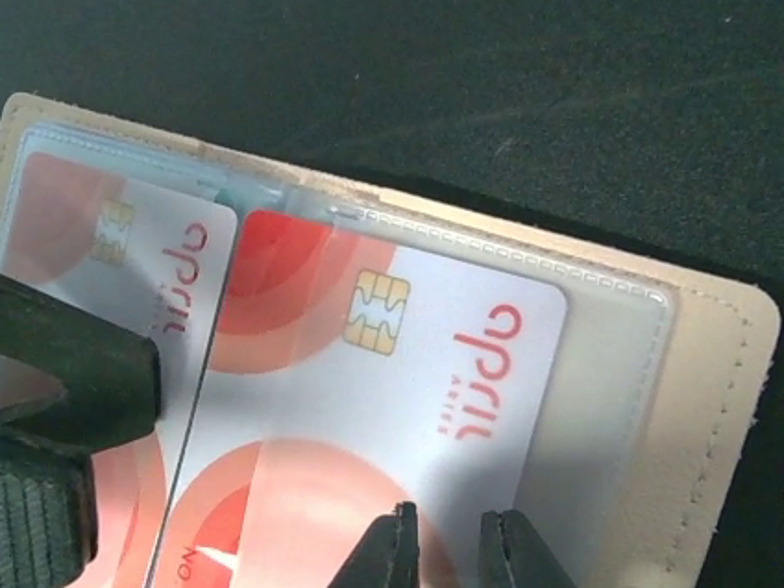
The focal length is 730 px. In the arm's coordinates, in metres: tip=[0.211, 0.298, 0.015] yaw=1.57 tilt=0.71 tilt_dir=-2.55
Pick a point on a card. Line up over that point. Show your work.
Card: pixel (376, 378)
Spot straight below the gripper: (458, 549)
Gap right in the image ≈ -0.013 m
Gap up in the image ≈ 0.023 m
Image right, in the arm's axes = (cos(yaw), sin(yaw)) = (cos(1.57), sin(1.57)) = (0.001, 1.000)
Image up, in the arm's axes = (-sin(yaw), cos(yaw)) = (-1.000, 0.001)
Move = gap right × image right + gap up × image up = -0.013 × (0.001, 1.000) + 0.023 × (-1.000, 0.001) = (-0.023, -0.013) m
Target = tip + move = (0.211, 0.298) + (-0.023, -0.013) = (0.188, 0.285) m
Distance to move = √((-0.023)² + (-0.013)²) = 0.026 m
Lined up before moving (within 0.02 m)? 0.026 ≥ 0.02, so no
